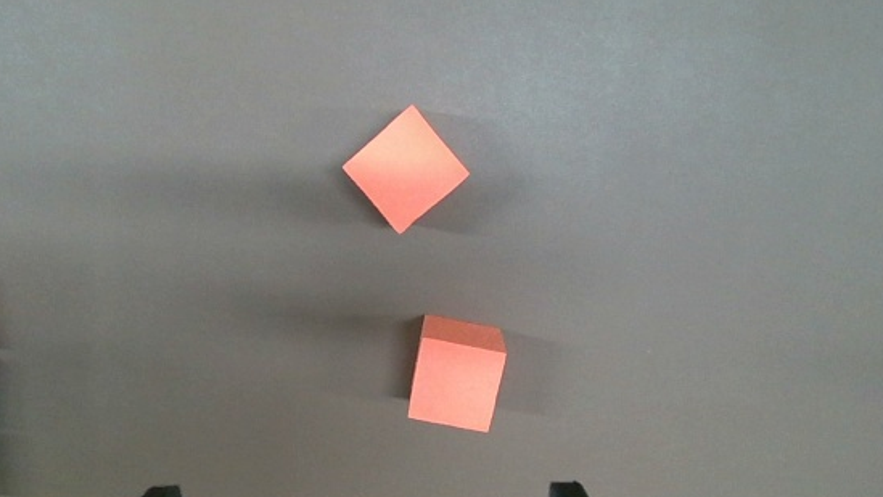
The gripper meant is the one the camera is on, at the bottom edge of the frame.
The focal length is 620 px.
The side of the gripper that the orange cube at pixel (460, 364) is on is the right.
Counting only the direction the gripper points, the orange cube at pixel (460, 364) is ahead of the jaw tips by 265 millimeters.
